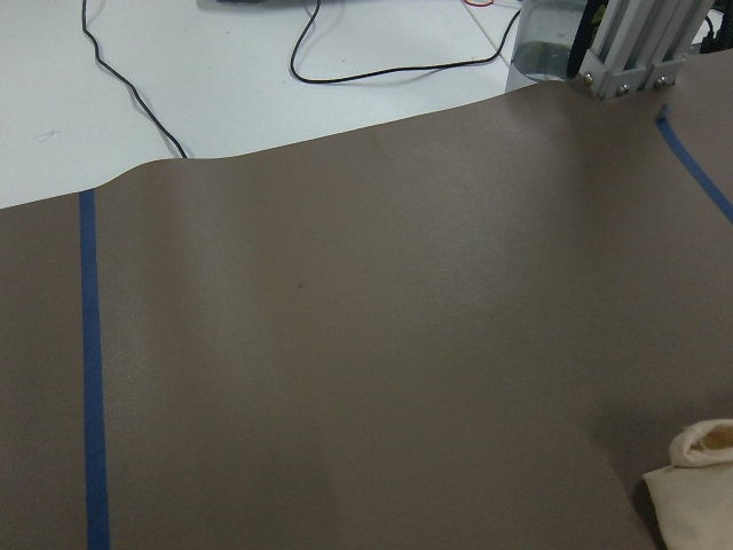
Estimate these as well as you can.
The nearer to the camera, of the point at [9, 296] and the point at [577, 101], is the point at [9, 296].
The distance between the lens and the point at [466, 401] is 0.28 m.
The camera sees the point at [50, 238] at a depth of 0.34 m.
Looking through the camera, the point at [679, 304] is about 0.31 m away.
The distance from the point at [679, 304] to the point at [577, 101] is 0.17 m.
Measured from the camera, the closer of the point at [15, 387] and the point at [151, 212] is the point at [15, 387].
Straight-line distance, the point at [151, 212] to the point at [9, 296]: 0.09 m.
